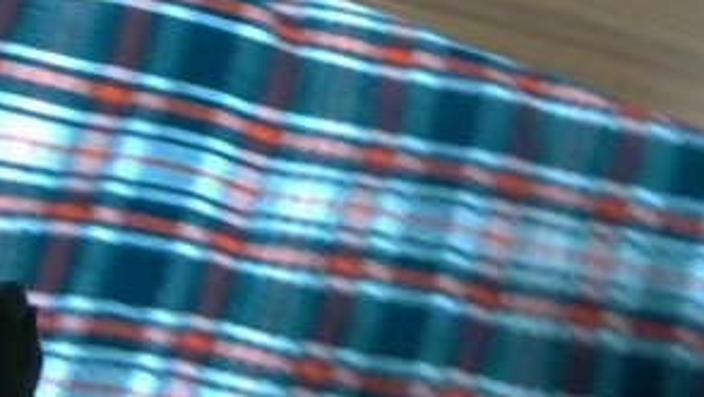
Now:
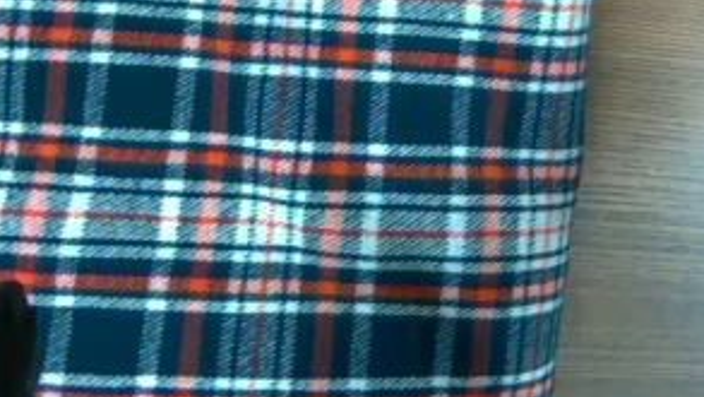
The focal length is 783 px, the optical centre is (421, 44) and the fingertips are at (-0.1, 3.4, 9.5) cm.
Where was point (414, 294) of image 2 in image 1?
out of view
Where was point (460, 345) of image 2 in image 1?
out of view
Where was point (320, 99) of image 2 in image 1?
[558, 353]
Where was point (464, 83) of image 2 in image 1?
[687, 355]
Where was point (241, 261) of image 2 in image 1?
out of view
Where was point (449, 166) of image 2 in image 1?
out of view
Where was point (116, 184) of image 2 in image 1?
out of view
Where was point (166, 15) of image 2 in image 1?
[437, 258]
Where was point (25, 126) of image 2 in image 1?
[293, 342]
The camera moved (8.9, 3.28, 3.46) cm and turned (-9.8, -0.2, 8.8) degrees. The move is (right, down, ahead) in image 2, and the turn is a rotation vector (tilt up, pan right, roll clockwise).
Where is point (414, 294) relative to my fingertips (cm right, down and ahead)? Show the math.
Match in image 1: out of view, so can't triangulate
Depth by eye ≈ 24.1 cm
Right of the camera = (x - centre x) * depth / focal length = (414 - 421) * 24.1 / 783 = -0.2 cm
Down from the camera = (y - centre y) * depth / focal length = (294 - 44) * 24.1 / 783 = 7.7 cm
Offset = (right, down, depth) - fingertips = (-0.2, 7.7, 24.1) - (-0.1, 3.4, 9.5) = (-0.1, 4.3, 14.6) cm
If I closed now, would that point be between the fingertips? no
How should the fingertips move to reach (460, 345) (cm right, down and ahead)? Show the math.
Match in image 1: out of view, so can't triangulate
Depth by eye ≈ 24.3 cm
Right of the camera = (x - centre x) * depth / focal length = (460 - 421) * 24.3 / 783 = 1.2 cm
Down from the camera = (y - centre y) * depth / focal length = (345 - 44) * 24.3 / 783 = 9.3 cm
Offset = (right, down, depth) - fingertips = (1.2, 9.3, 24.3) - (-0.1, 3.4, 9.5) = (1.3, 5.9, 14.8) cm
If I closed now, would that point be between the fingertips? no
